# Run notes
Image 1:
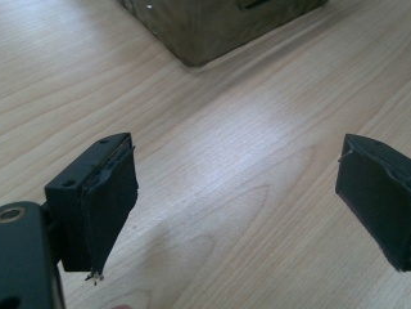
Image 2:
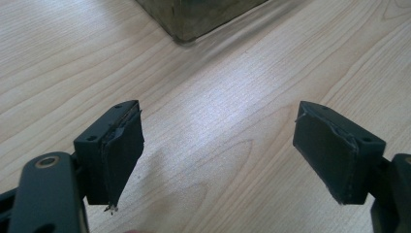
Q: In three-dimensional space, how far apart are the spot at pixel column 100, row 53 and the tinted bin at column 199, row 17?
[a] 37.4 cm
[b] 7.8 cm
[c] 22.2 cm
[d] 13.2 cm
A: b
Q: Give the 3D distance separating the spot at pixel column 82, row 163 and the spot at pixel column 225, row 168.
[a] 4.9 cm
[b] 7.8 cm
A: b
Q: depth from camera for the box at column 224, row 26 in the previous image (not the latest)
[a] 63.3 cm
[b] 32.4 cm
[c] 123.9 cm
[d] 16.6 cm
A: d
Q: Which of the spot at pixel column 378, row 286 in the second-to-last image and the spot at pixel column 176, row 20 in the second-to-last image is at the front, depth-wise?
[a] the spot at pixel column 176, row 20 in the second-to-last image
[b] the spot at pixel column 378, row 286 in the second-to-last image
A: b
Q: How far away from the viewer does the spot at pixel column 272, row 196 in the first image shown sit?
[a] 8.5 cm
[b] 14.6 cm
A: b
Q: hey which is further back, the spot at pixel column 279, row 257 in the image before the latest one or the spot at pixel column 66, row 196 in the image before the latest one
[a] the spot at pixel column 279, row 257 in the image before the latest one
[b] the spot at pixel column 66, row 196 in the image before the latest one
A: a
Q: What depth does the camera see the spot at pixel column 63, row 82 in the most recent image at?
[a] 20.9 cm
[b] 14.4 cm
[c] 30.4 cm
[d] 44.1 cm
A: b
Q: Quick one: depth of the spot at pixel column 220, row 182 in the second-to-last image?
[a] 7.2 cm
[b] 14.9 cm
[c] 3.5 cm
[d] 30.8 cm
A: b
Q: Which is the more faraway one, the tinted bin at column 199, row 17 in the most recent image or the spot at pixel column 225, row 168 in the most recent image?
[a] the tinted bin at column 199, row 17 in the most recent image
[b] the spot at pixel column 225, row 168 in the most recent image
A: a
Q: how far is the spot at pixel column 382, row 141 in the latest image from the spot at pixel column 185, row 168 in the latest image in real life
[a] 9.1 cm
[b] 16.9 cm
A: a
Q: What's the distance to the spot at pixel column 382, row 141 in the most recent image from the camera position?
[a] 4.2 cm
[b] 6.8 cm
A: b
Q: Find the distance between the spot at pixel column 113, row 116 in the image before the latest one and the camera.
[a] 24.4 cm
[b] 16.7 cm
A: b
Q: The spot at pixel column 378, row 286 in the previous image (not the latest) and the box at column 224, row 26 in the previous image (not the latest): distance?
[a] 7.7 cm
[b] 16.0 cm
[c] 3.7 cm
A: b
